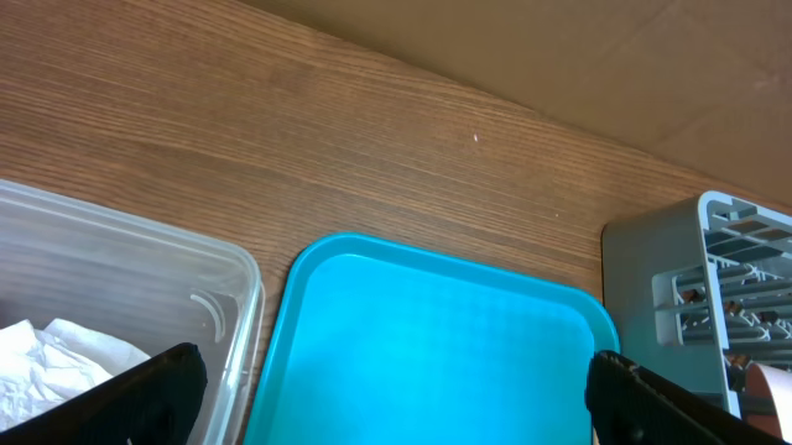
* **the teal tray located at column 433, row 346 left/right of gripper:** Right.
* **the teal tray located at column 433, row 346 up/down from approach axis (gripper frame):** Down: 6.5 inches.
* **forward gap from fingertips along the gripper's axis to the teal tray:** 7.2 inches.
